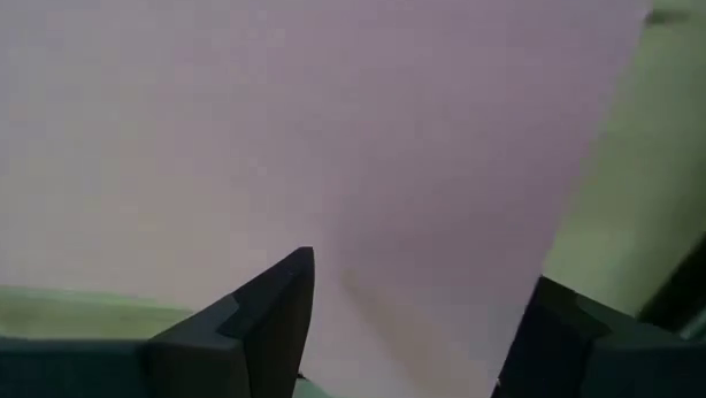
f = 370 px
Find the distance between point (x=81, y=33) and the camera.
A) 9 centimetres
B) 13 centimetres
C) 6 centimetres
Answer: B) 13 centimetres
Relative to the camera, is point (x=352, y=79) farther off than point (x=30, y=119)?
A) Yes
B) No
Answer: B) No
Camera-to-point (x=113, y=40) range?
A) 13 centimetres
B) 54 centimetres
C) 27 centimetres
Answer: A) 13 centimetres
